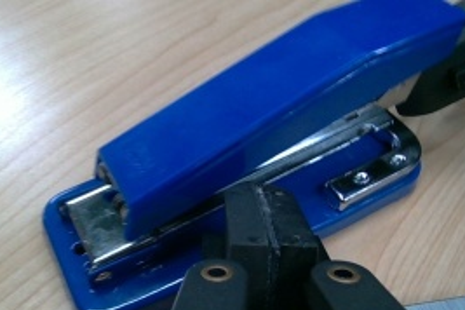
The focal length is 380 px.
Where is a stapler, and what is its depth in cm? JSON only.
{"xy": [286, 124], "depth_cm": 9.8}
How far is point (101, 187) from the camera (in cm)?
11.2
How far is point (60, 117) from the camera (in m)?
0.158
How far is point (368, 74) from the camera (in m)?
0.101
